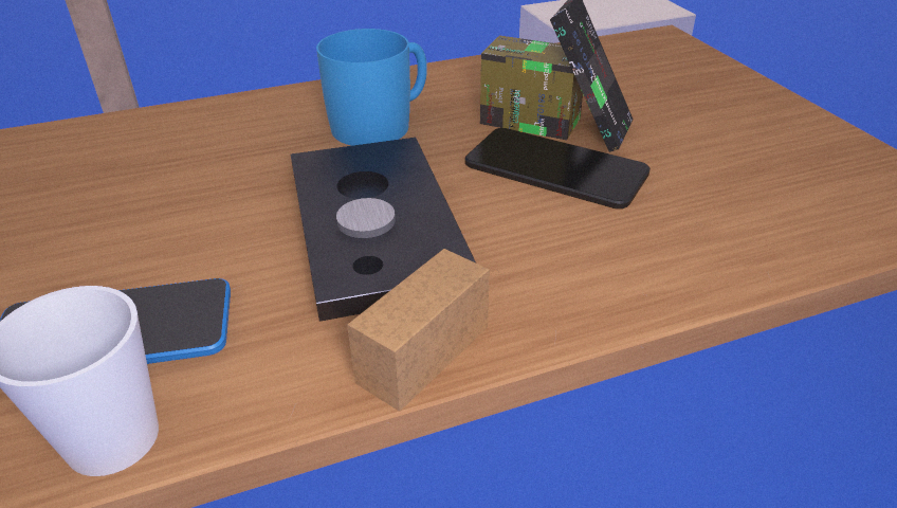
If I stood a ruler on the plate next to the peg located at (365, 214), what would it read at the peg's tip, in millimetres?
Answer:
7
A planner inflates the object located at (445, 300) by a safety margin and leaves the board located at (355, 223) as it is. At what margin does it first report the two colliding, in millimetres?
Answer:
8
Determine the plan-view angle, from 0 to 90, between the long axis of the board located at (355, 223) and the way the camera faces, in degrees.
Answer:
14
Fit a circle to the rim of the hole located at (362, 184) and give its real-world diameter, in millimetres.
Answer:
44
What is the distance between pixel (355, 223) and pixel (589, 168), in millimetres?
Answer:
226
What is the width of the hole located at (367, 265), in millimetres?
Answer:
22
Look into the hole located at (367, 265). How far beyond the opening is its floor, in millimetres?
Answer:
10
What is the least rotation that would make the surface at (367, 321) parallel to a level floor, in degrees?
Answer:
0
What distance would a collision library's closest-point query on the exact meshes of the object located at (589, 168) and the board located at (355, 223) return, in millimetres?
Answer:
39
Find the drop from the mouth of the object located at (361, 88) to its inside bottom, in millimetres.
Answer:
84
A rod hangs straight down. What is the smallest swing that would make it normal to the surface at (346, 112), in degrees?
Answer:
87
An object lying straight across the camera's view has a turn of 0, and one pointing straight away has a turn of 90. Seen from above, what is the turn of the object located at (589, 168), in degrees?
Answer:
30
